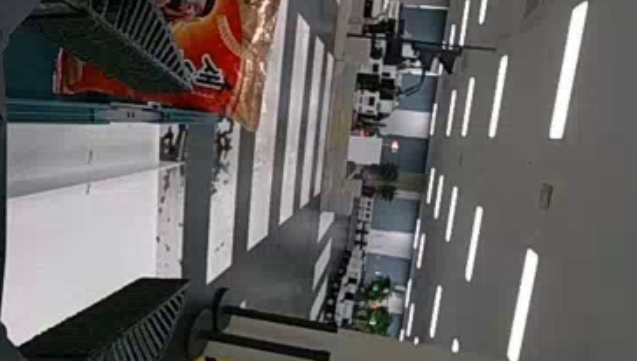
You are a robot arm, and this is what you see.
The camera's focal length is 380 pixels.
### Out of point x=552, y=125 and the orange-red bag at x=228, y=37, which one is the farther away?
It would be point x=552, y=125.

### Out of point x=455, y=139 and point x=256, y=211, which one is the farther away?
It would be point x=455, y=139.

### Out of point x=9, y=311 and point x=263, y=114, which one is the farther away?
It would be point x=263, y=114.

### Out of point x=618, y=90 and point x=574, y=79, which one is the farther away?
It would be point x=574, y=79.

### Compute the norm of the vector from the orange-red bag at x=228, y=37 to point x=9, y=311.
They're about 0.34 m apart.

### Compute the norm of the vector from point x=618, y=90 to point x=256, y=211.
Close to 2.99 m.

### Point x=263, y=114 and point x=455, y=139: distance?
Approximately 6.92 m.

